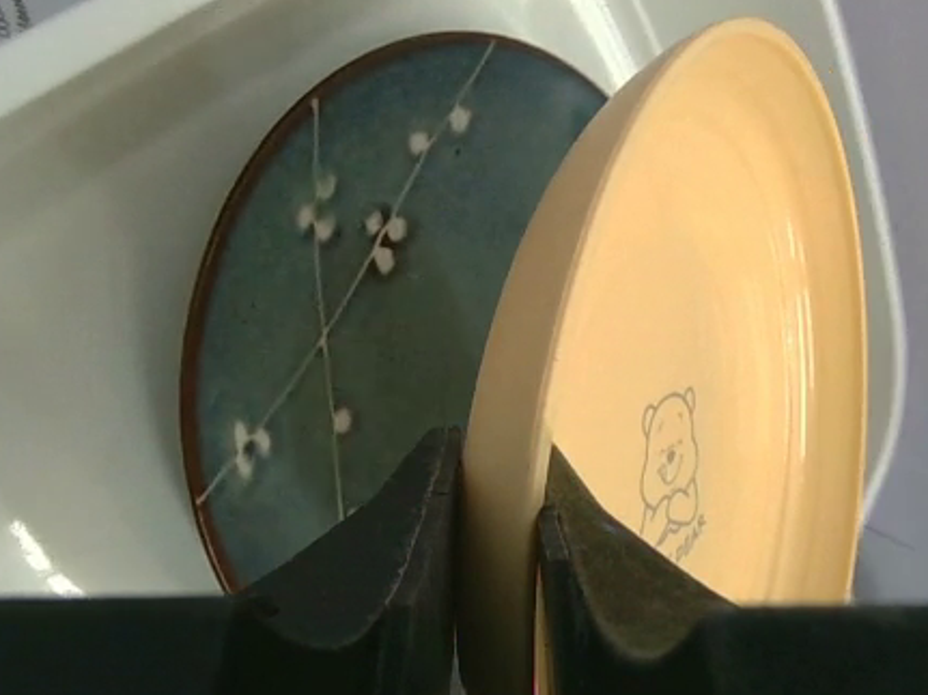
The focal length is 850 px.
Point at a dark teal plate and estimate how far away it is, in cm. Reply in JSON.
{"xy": [373, 220], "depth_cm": 23.9}
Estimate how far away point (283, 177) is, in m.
0.210
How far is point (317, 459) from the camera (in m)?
0.231
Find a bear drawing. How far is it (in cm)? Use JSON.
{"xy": [670, 422], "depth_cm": 21.6}
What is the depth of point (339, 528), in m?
0.099
